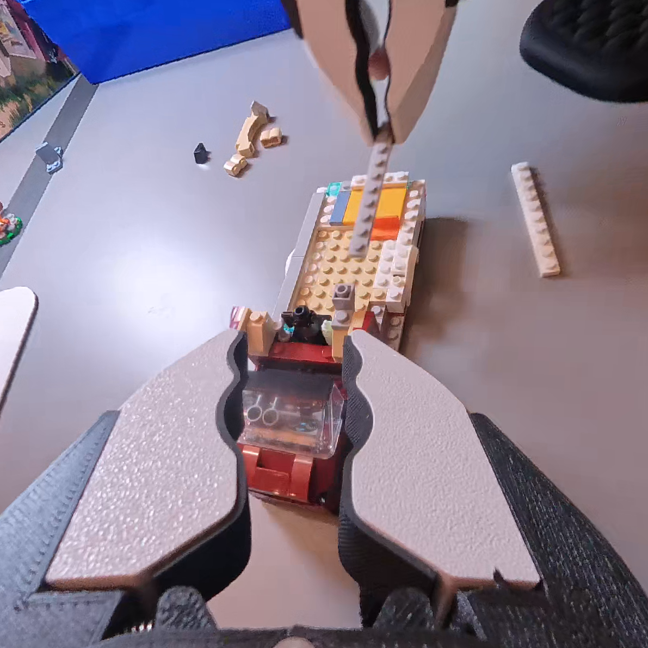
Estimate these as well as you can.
larger camera distance the surface at x=156, y=356 or the surface at x=288, y=476	The surface at x=156, y=356.
larger camera distance the surface at x=544, y=407 or the surface at x=84, y=441	The surface at x=544, y=407.
larger camera distance the surface at x=82, y=467 or the surface at x=528, y=71	The surface at x=528, y=71.
